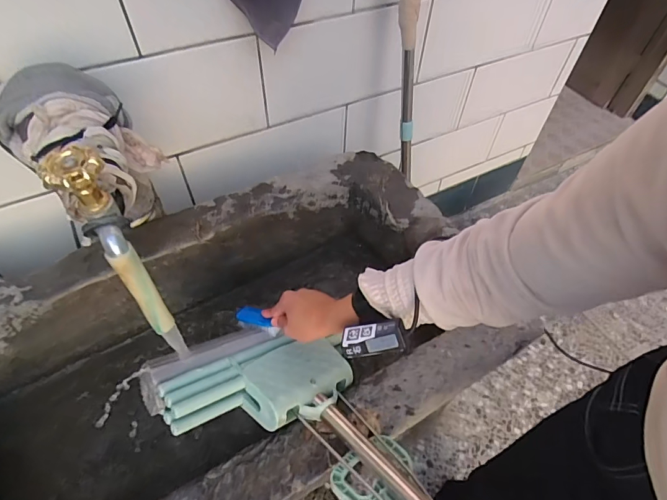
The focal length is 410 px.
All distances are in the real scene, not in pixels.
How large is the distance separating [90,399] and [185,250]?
0.959 feet

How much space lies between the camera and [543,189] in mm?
1737

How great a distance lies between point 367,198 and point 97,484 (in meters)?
0.635

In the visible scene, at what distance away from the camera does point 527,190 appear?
1725 millimetres

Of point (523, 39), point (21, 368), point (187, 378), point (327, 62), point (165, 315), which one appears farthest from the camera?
point (523, 39)

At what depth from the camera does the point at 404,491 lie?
1.493ft

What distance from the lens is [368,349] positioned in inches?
17.19

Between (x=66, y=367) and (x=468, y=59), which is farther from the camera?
(x=468, y=59)

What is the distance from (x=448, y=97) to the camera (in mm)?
1112

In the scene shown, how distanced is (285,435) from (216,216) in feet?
1.272

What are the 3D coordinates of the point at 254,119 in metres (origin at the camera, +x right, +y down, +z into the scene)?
(-0.161, -0.270, 0.855)

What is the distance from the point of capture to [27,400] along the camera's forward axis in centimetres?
69.0

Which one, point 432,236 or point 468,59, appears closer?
point 432,236

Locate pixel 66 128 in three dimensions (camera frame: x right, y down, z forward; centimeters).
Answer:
(-26.6, -12.2, 42.0)

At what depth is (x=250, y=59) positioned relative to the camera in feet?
2.426

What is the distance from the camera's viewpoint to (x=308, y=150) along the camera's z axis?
986 mm

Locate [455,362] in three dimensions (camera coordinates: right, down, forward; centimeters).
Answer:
(18.1, 16.6, 60.0)

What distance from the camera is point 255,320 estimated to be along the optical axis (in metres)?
0.613

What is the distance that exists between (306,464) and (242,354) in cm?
16.3

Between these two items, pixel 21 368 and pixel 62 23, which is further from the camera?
pixel 21 368

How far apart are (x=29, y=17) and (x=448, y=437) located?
1.277 meters

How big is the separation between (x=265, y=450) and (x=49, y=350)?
1.384 ft

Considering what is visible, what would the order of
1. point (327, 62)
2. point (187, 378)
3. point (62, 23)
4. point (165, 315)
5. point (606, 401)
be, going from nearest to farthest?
point (606, 401) < point (165, 315) < point (187, 378) < point (62, 23) < point (327, 62)
